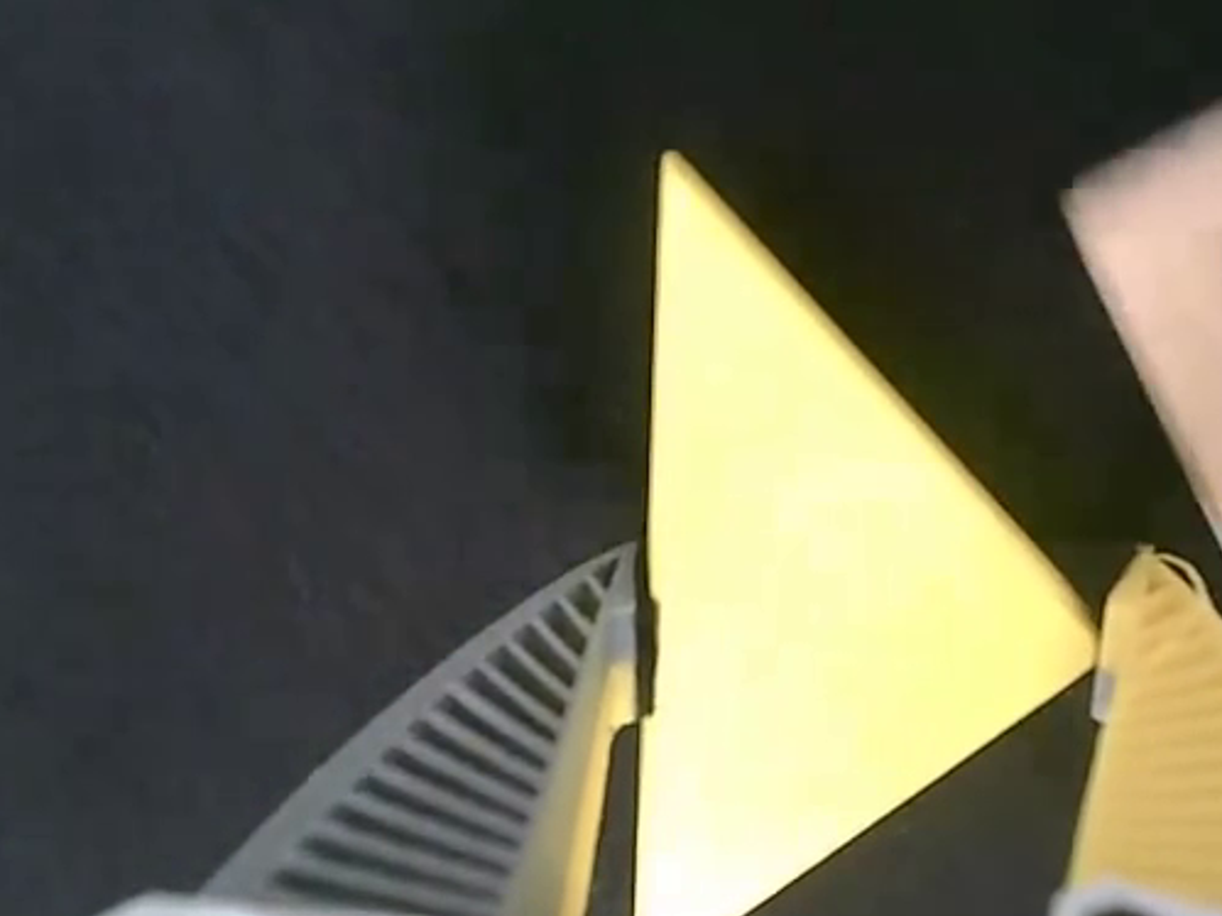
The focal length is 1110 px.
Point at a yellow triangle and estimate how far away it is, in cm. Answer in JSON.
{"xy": [865, 620], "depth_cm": 11.4}
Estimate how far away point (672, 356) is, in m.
0.104
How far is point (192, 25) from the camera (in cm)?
9.5
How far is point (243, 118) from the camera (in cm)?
9.9
